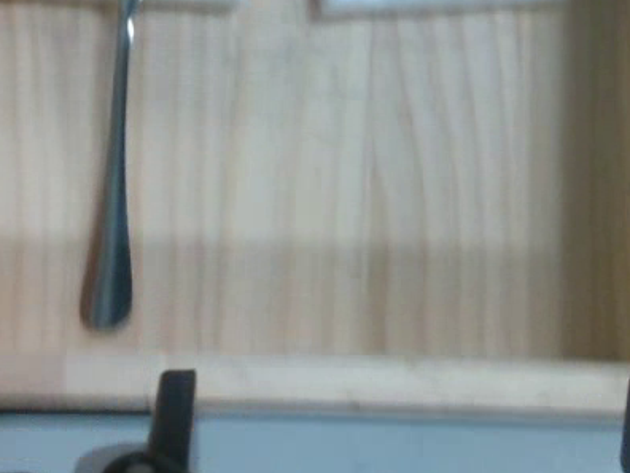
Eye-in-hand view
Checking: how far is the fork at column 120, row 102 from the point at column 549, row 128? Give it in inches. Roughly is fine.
I'd say 7 in.
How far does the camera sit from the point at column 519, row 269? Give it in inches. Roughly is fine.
The point at column 519, row 269 sits about 16 in away.
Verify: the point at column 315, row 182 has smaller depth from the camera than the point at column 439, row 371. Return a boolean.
False
